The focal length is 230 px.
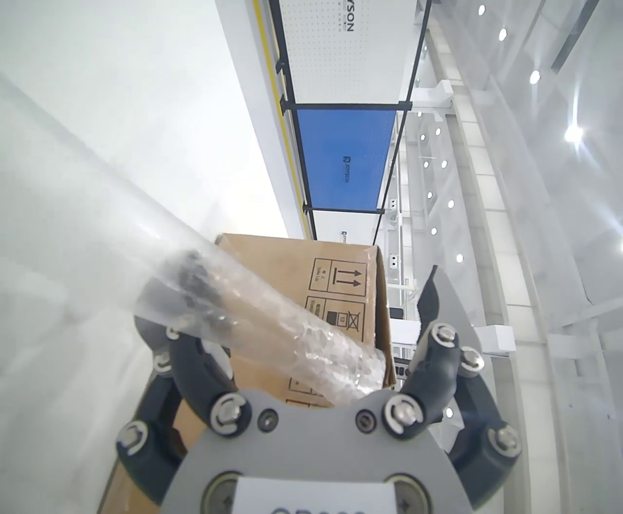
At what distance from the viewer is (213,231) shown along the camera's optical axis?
23.1cm

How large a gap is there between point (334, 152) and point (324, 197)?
753mm

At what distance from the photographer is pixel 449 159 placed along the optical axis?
627.4cm

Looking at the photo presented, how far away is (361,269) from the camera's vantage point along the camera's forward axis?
0.676ft

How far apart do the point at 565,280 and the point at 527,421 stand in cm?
282.9

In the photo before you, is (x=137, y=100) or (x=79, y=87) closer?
(x=79, y=87)

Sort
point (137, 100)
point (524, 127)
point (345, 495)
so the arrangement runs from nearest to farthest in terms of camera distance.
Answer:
point (345, 495) → point (137, 100) → point (524, 127)

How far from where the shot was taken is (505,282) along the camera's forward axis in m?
4.776

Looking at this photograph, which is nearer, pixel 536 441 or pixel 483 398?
pixel 483 398

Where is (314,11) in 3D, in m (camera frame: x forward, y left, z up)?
(1.507, 0.024, 1.707)

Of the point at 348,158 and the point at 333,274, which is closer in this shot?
the point at 333,274

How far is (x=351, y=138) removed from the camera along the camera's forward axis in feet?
7.776

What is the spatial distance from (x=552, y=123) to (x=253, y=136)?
6.348 meters

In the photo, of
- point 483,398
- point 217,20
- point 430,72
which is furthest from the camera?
point 430,72

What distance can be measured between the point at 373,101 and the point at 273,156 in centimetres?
100.3

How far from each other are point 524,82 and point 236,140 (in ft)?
22.972

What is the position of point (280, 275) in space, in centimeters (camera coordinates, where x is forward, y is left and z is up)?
(20.8, 3.2, -1.6)

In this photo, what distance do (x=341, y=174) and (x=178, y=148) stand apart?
2.803 meters

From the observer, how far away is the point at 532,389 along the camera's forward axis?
4.288 metres

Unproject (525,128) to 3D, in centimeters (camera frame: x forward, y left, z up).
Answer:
(456.9, -440.4, 273.9)

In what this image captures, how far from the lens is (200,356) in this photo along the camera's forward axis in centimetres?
6.8

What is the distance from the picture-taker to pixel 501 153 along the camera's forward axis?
5.221 metres

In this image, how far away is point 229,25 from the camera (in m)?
1.201
